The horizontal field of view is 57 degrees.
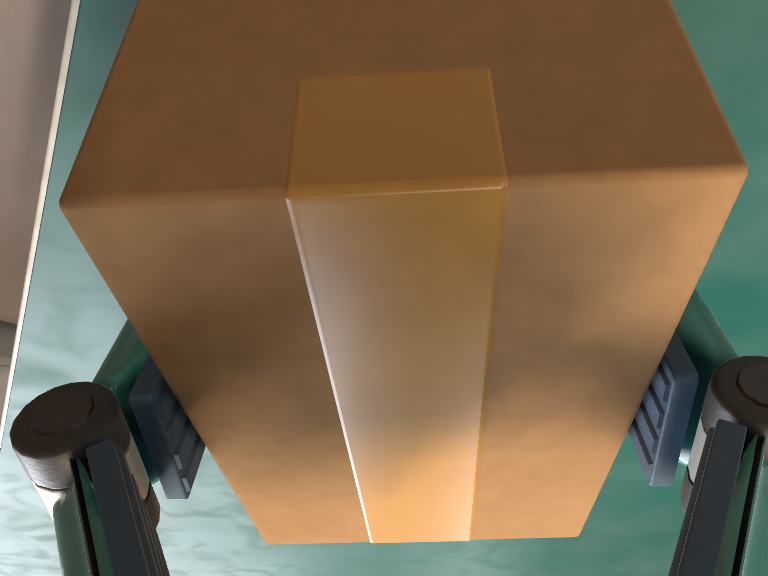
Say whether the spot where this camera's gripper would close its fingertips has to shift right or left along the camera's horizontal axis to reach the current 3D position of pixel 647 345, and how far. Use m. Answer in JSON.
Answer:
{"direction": "right", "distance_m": 0.031}

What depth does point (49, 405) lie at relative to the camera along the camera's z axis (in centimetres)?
10.1

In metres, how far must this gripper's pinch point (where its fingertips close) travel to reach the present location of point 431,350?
0.041

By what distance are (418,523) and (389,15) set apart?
0.104 m

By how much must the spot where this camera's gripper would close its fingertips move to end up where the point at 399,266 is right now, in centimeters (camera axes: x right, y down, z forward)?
(-0.3, -0.6, -5.5)

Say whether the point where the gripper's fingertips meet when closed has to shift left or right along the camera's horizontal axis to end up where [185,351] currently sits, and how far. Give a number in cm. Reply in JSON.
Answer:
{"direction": "left", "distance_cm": 3.2}

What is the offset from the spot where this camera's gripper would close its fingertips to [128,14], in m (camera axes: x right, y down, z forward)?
(-0.059, -0.062, 0.012)

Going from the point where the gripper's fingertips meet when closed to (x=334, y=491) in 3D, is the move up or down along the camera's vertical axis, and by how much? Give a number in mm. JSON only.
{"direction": "down", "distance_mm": 36}

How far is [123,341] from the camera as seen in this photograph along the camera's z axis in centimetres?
11.4

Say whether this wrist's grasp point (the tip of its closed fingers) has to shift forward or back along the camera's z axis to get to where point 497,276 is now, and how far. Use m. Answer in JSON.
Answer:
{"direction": "back", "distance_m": 0.053}

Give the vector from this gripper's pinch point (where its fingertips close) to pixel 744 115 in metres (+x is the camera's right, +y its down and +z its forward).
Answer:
(0.083, -0.046, 0.034)

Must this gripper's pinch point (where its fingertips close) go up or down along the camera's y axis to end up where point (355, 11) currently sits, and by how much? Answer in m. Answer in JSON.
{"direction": "up", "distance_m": 0.040}

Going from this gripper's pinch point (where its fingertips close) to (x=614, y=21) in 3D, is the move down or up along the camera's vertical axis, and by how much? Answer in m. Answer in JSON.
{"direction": "up", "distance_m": 0.037}

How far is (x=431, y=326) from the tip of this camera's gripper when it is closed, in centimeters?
4.5

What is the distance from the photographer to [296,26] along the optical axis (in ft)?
0.299

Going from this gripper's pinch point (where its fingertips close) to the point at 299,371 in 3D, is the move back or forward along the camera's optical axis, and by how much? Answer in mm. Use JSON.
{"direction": "back", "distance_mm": 36}

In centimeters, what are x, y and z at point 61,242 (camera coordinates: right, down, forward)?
(-9.5, -1.3, 20.6)

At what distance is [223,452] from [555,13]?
0.087m

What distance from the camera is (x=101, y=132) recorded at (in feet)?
0.263

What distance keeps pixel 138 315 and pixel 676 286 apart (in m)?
0.067
